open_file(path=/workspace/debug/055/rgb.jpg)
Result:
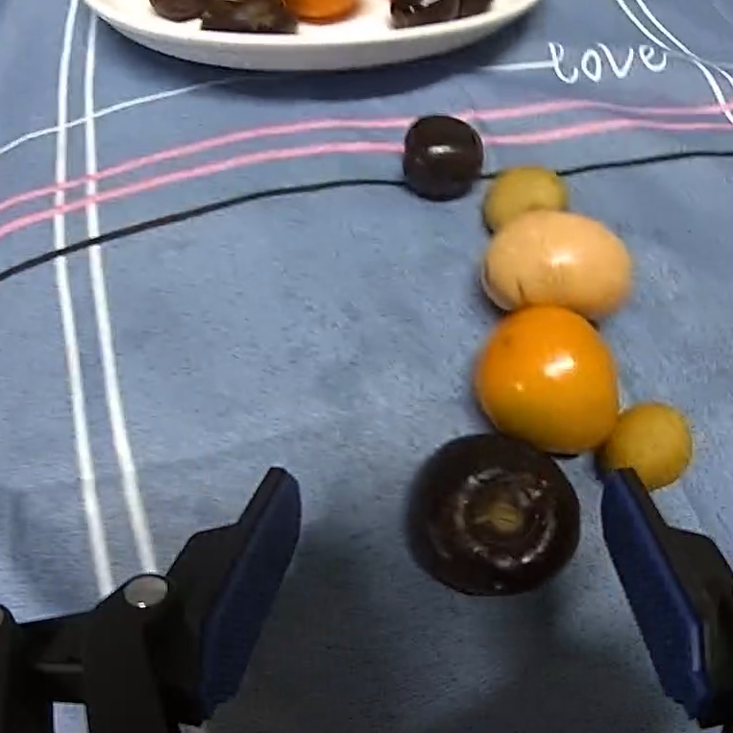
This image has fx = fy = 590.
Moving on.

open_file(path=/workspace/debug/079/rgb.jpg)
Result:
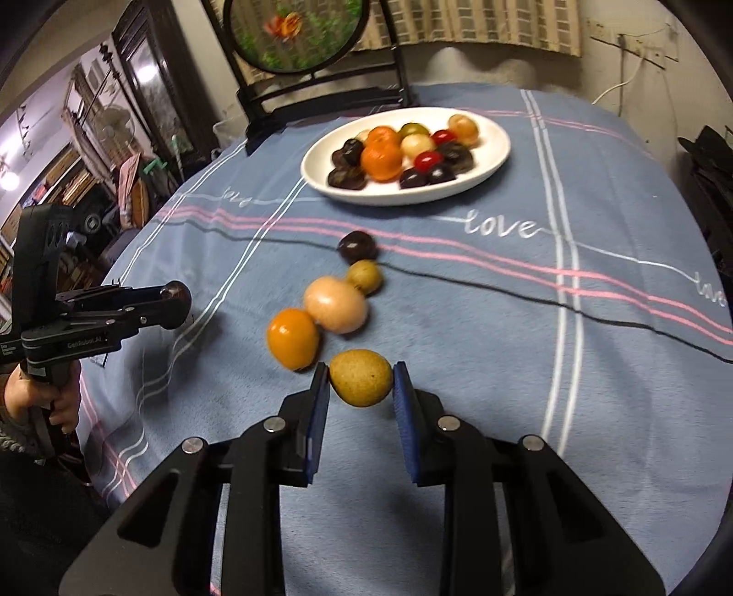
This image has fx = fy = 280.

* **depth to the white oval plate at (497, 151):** 25.9 cm
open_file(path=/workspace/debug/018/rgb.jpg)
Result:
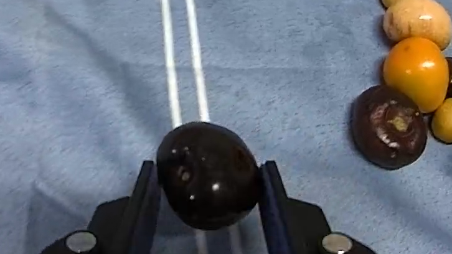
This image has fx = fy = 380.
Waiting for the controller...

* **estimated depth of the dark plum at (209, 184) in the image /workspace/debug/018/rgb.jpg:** 10.7 cm
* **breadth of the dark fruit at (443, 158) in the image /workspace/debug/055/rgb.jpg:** 2.9 cm
